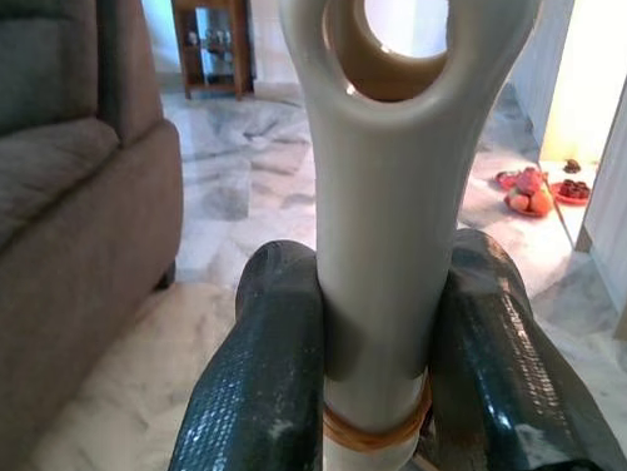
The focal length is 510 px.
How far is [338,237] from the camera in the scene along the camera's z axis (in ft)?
0.241

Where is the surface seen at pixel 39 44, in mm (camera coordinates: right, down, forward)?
(-453, -316, 869)

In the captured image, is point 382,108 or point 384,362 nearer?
point 382,108

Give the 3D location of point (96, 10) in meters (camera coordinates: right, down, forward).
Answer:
(-0.391, -0.407, 0.947)

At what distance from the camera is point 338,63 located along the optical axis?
0.203 feet

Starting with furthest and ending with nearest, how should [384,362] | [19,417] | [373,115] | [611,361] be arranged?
[611,361], [19,417], [384,362], [373,115]

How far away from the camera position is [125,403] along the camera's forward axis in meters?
1.044

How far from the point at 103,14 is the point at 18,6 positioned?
14.2 cm

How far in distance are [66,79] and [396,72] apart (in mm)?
970

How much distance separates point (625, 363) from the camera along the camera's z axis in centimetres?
107.8

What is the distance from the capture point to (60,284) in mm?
862

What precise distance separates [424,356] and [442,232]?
0.028 meters

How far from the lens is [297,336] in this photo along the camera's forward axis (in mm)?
71

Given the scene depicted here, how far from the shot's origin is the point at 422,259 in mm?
72

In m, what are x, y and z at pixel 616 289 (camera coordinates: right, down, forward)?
(0.707, 0.127, 1.159)

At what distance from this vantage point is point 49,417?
89.3 centimetres

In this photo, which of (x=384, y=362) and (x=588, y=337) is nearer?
(x=384, y=362)

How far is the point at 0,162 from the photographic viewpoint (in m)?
0.818

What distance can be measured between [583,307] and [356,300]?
4.417 feet

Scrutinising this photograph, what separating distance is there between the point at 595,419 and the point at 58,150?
3.058 ft

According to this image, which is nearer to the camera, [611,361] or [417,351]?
[417,351]

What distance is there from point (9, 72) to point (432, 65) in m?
0.989

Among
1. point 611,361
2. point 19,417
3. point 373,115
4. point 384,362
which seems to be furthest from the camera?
point 611,361
